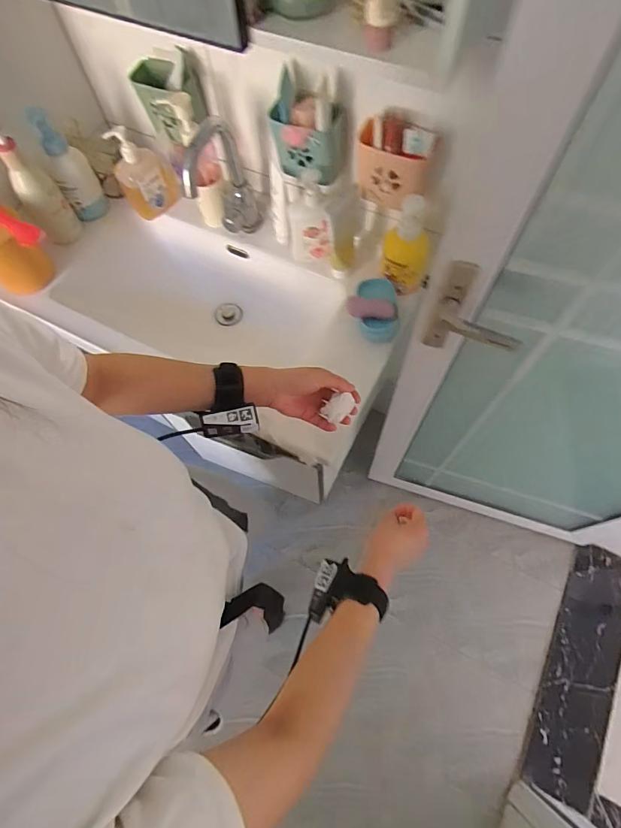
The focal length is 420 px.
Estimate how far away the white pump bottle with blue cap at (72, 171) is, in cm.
85.2
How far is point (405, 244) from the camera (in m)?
0.711
